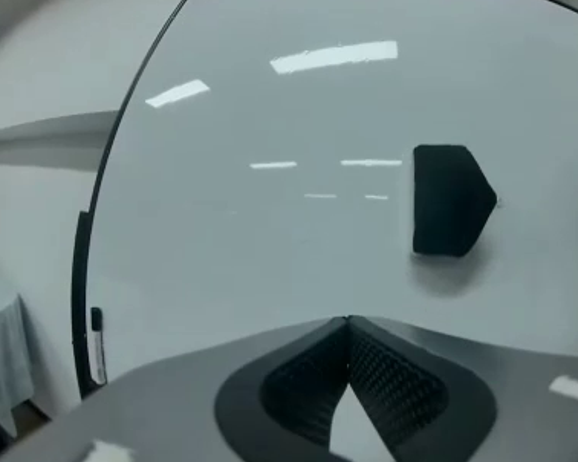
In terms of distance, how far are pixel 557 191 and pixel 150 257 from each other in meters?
0.543

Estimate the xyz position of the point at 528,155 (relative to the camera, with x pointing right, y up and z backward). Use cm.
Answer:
(28.0, 8.7, -17.1)

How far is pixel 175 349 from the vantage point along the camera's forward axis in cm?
29.9

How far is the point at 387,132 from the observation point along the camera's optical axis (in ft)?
0.764

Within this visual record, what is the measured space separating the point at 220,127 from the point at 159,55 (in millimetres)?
293

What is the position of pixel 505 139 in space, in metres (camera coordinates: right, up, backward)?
(0.252, 0.107, -0.183)

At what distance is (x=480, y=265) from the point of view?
187 mm

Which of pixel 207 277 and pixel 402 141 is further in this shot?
pixel 207 277

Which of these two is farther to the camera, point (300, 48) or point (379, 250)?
point (300, 48)

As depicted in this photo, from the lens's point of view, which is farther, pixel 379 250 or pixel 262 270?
pixel 262 270

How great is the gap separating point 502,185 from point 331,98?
23.5 cm

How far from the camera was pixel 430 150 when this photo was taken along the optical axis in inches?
7.94

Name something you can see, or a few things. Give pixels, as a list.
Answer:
- marker [97, 337]
- eraser [450, 202]

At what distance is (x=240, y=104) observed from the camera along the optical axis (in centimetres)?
30.2

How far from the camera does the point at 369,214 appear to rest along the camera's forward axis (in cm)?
23.2

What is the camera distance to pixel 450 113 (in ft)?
0.685

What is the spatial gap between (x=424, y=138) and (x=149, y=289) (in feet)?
1.350

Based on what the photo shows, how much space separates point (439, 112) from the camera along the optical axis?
8.40 inches
